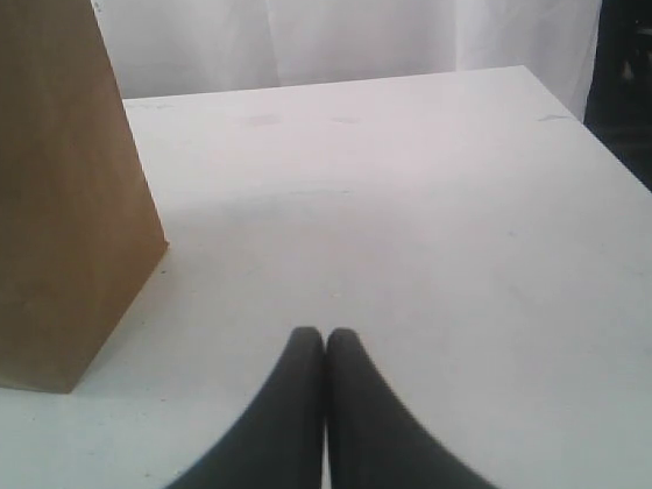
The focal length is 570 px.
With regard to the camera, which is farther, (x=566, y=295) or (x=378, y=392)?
(x=566, y=295)

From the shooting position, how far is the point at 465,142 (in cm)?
55.5

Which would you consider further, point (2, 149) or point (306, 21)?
point (306, 21)

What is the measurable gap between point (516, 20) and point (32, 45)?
63.7 cm

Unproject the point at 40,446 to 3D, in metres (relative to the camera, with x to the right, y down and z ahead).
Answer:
(-0.150, 0.106, 0.307)

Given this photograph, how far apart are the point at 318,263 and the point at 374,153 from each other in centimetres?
17.9

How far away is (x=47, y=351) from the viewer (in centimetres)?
31.9

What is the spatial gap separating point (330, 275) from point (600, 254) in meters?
0.185

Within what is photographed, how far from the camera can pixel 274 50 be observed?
79.1 centimetres

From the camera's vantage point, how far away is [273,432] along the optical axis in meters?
0.079

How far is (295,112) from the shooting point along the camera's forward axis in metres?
0.656

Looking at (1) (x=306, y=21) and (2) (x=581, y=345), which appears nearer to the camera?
(2) (x=581, y=345)

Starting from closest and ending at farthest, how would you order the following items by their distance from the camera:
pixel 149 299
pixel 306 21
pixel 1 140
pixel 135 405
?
pixel 1 140
pixel 135 405
pixel 149 299
pixel 306 21

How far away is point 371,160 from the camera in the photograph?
542mm

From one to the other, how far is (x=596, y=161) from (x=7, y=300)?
460 millimetres

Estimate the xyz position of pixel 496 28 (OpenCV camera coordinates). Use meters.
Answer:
(0.225, -0.286, 0.755)

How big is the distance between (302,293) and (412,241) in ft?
0.317

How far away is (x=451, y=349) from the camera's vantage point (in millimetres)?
338

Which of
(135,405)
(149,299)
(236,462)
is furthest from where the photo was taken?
(149,299)

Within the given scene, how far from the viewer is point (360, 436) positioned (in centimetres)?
7.8

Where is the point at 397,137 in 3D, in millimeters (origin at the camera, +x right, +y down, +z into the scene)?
(72, -108, 575)

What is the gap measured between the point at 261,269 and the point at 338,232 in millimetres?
70

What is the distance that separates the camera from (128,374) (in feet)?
1.126
